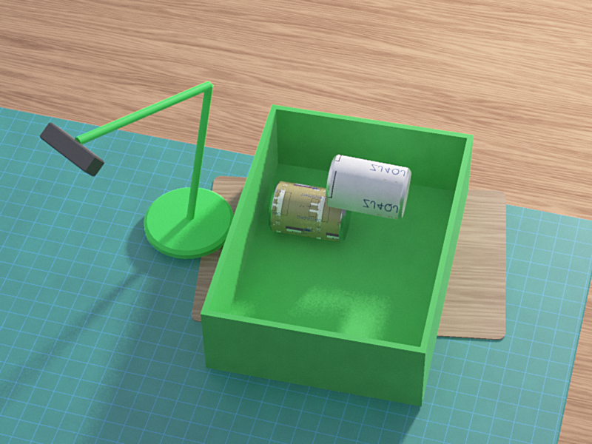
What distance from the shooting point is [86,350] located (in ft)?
7.30

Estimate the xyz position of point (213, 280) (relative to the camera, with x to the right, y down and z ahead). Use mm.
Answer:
(-111, 78, 2148)

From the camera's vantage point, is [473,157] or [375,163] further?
[473,157]

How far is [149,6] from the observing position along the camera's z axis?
13.142 feet

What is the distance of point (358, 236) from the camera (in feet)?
7.70

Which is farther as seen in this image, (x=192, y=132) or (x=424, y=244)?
(x=192, y=132)

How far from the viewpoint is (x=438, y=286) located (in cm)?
213.4

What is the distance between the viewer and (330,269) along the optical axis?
2307mm

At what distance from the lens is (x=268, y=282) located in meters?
2.29

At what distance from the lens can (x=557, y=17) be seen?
12.967ft

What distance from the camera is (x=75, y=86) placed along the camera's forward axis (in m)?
3.82

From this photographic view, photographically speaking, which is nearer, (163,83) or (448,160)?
(448,160)

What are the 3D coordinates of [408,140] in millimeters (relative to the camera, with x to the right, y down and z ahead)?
(165, -120, 2344)

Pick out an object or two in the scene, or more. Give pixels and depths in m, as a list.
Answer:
- can (306, 213): 2.295 m

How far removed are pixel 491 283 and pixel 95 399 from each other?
58.4 centimetres

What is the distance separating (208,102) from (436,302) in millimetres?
423

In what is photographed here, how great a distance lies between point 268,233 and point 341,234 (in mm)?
119

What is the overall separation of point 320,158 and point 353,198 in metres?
0.20
